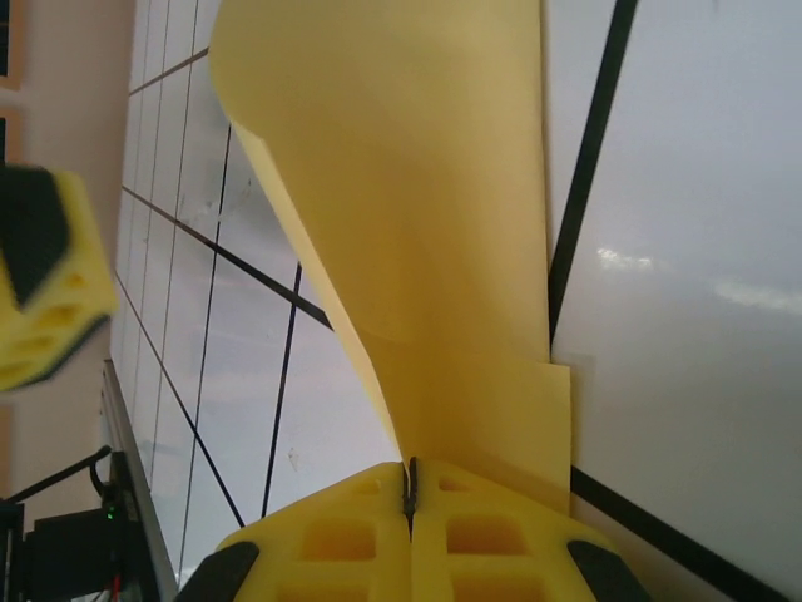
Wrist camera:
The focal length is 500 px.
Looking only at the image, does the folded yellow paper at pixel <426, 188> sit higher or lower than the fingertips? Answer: higher
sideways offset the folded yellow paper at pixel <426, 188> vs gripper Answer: 0.1 in to the right
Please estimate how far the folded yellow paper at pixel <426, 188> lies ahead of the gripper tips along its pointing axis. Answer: 1.1 in
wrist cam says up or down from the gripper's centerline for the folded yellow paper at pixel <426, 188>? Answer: up
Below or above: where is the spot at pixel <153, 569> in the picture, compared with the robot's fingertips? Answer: below
